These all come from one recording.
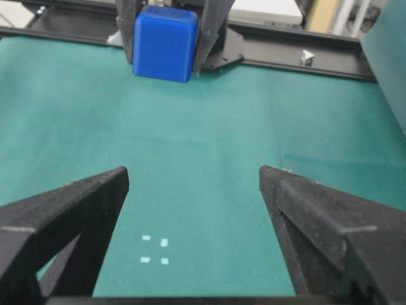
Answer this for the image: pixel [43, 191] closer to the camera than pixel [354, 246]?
no
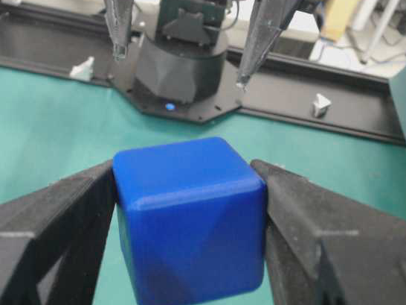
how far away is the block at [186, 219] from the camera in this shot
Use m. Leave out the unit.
0.127
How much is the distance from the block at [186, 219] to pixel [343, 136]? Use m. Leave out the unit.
0.624
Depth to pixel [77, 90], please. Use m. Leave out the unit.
0.651
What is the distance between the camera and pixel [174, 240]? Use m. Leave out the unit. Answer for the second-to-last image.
0.446
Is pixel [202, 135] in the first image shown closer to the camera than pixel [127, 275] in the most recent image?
no
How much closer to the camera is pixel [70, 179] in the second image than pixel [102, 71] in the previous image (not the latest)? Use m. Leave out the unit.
0.537
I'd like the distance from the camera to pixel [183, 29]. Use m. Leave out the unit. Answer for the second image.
0.618
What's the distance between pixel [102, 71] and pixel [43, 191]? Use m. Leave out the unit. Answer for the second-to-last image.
0.265
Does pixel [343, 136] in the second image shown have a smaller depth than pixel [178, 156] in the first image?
no
